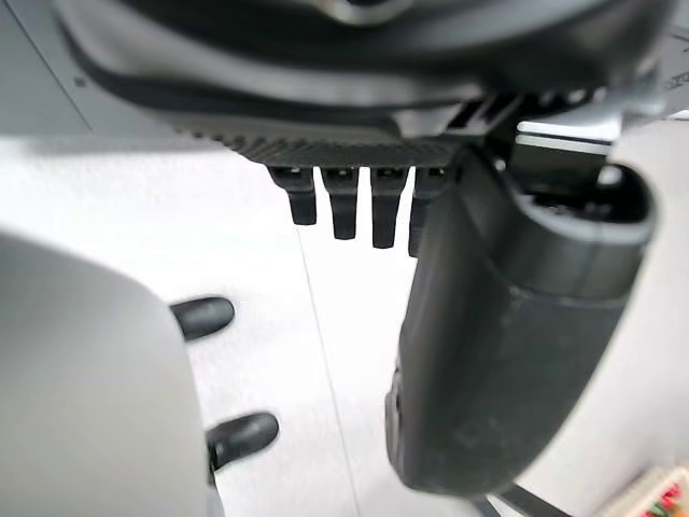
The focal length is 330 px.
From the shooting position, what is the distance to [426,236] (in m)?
0.074

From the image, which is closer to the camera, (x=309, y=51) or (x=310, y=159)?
(x=309, y=51)

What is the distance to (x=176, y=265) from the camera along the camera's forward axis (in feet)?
1.697

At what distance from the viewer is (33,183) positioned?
45.1 centimetres

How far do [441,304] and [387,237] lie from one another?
0.322 ft

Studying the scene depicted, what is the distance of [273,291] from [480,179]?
553 millimetres

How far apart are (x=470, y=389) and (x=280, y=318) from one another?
546 mm

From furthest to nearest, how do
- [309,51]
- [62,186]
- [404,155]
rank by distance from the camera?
1. [62,186]
2. [404,155]
3. [309,51]

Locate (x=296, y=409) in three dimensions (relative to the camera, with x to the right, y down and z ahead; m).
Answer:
(-0.119, 0.249, 0.581)

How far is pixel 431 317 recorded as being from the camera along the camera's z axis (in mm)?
69

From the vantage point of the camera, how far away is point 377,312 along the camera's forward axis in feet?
2.174

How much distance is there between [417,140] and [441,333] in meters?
0.039

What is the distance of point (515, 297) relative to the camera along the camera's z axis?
54 millimetres

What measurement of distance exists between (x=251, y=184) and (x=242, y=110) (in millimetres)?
563

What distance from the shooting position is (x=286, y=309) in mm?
586

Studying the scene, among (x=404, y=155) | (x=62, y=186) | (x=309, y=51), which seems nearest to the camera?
(x=309, y=51)

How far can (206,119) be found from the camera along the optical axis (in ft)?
0.188

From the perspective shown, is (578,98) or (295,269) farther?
(295,269)

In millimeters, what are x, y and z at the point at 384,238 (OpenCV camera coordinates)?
(11, -15, 163)

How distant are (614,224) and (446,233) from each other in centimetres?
2.6

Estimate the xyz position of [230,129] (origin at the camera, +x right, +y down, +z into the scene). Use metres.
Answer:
(-0.025, -0.026, 0.062)

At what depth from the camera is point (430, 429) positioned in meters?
0.074
